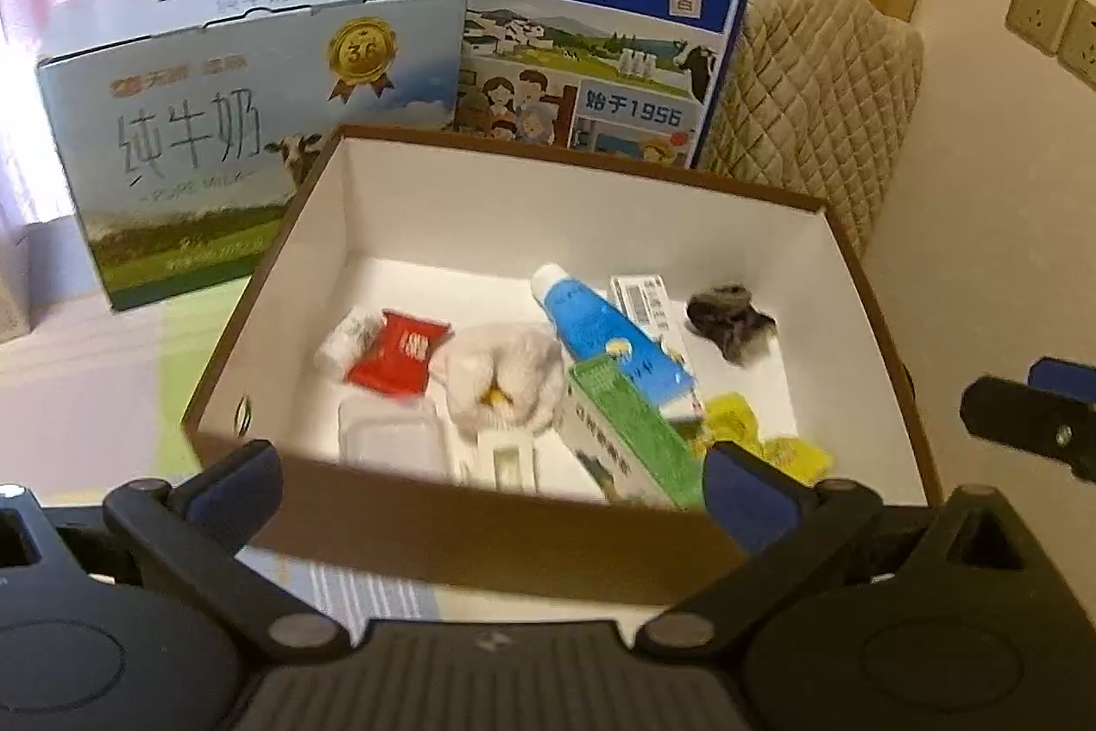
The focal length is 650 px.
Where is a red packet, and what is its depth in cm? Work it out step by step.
Position in the image: (393, 366)
Edges: (382, 393), (412, 316)
Apparent size = √((412 - 382)² + (393 - 316)²) = 83 px
Real size ≈ 5.4 cm
Depth = focal length × real size / apparent size = 650 × 5.4 / 83 = 42.3 cm
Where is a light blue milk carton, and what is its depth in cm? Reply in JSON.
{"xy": [192, 97], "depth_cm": 34.2}
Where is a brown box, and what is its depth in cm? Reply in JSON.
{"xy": [437, 225], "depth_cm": 45.4}
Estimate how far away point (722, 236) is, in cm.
43.3
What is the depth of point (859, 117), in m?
0.693
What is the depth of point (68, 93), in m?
0.296
